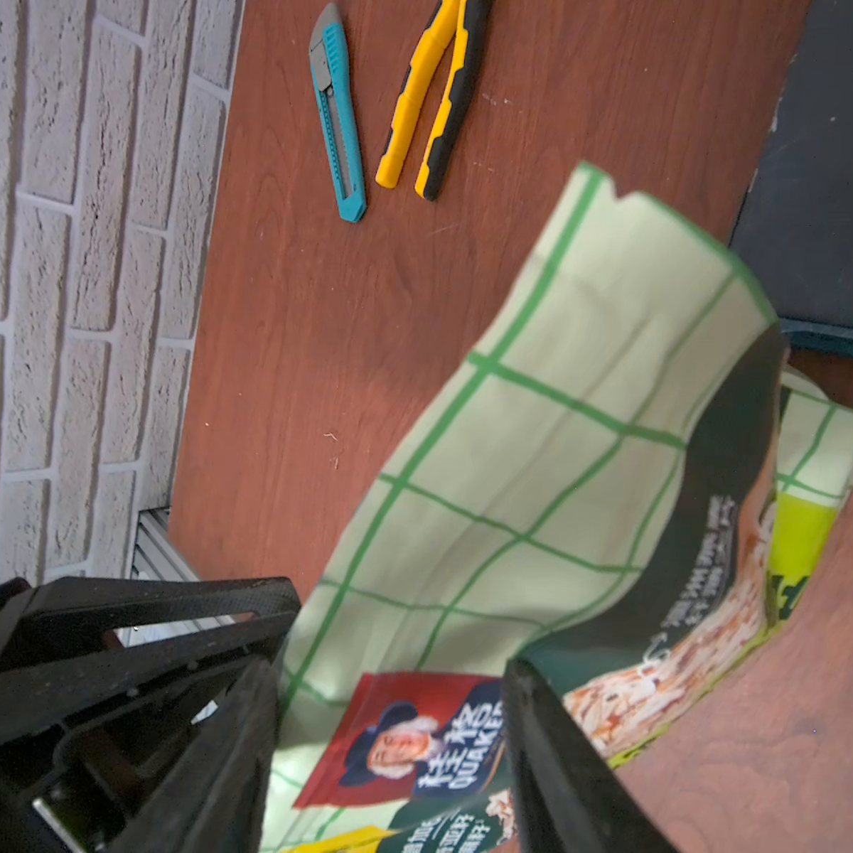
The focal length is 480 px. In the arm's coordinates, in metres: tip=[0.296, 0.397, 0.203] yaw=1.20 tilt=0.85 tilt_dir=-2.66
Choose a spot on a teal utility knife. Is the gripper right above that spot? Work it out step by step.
Teal utility knife: at (326, 40)
Spot straight below the gripper: (397, 692)
Gap right in the image ~ -0.212 m
Gap up in the image ~ 0.341 m
Image right, in the arm's axes = (cos(yaw), sin(yaw)) = (cos(1.20), sin(1.20)) = (0.362, 0.932)
Image up, in the arm's axes = (-sin(yaw), cos(yaw)) = (-0.932, 0.362)
Move = gap right * image right + gap up * image up = -0.212 * (0.362, 0.932) + 0.341 * (-0.932, 0.362) = (-0.395, -0.074) m
New position = tip + move = (0.296, 0.397) + (-0.395, -0.074) = (-0.099, 0.323) m
Distance to move = sqrt((-0.395)**2 + (-0.074)**2) = 0.402 m
Lined up (within 0.02 m)? 0.402 >= 0.02, so no
